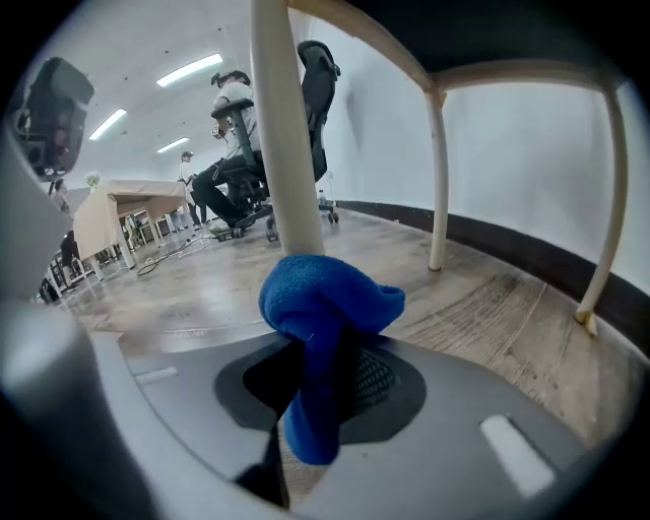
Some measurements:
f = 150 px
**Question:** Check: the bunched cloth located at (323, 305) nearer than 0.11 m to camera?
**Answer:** Yes.

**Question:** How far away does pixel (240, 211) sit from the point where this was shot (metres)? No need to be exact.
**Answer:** 1.07 m.

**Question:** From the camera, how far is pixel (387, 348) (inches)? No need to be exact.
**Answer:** 3 in.

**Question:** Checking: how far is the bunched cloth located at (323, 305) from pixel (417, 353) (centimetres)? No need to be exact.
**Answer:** 6 cm.

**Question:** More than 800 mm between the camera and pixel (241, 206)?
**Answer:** Yes.

